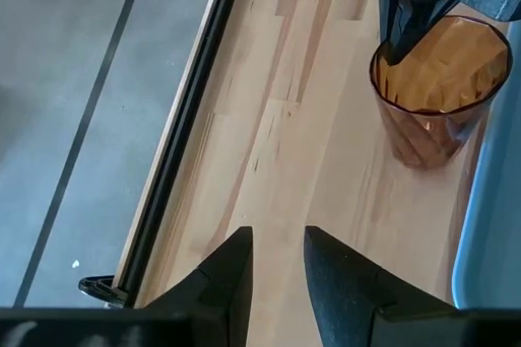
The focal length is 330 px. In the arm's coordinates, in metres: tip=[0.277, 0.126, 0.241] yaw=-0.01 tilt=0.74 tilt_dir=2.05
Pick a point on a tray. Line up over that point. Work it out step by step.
Tray: at (515, 260)
Going straight down, the gripper lands at: (361, 269)
Gap right in the image ≈ 0.131 m
Gap up in the image ≈ 0.004 m
Image right, in the arm's axes = (cos(yaw), sin(yaw)) = (cos(-0.01), sin(-0.01)) = (1.000, -0.010)
Image up, in the arm's axes = (-sin(yaw), cos(yaw)) = (0.010, 1.000)
Move = gap right · image right + gap up · image up = 0.131 · (1.000, -0.010) + 0.004 · (0.010, 1.000) = (0.131, 0.003) m
Goal = tip + move = (0.277, 0.126) + (0.131, 0.003) = (0.408, 0.129) m
Distance to move = √(0.131² + 0.003²) = 0.131 m
Lined up before the move (within 0.02 m)? 0.131 ≥ 0.02, so no
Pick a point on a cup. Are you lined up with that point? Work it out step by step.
Cup: at (436, 90)
Going straight down, the gripper lands at: (361, 269)
Gap right in the image ≈ 0.082 m
Gap up in the image ≈ 0.144 m
Image right, in the arm's axes = (cos(yaw), sin(yaw)) = (cos(-0.01), sin(-0.01)) = (1.000, -0.010)
Image up, in the arm's axes = (-sin(yaw), cos(yaw)) = (0.010, 1.000)
Move = gap right · image right + gap up · image up = 0.082 · (1.000, -0.010) + 0.144 · (0.010, 1.000) = (0.083, 0.143) m
Goal = tip + move = (0.277, 0.126) + (0.083, 0.143) = (0.360, 0.269) m
Distance to move = √(0.083² + 0.143²) = 0.165 m
Lined up (within 0.02 m)? 0.165 ≥ 0.02, so no
